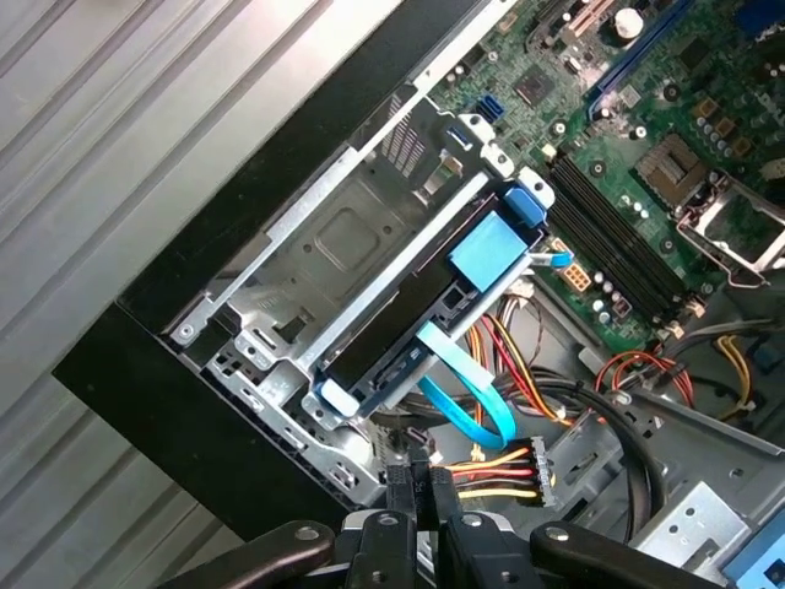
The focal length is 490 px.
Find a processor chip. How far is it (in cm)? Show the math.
Pixel: (535, 85)
Opposite edges: (522, 74), (545, 97)
Apparent span = √((545 − 522)² + (97 − 74)²) = 33 px
True span ≈ 2.2 cm
Distance = focal length × true span ÷ apparent span = 490 × 2.2 ÷ 33 = 32.7 cm
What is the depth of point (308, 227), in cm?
33.9
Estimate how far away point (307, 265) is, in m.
0.340
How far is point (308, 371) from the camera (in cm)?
19.4
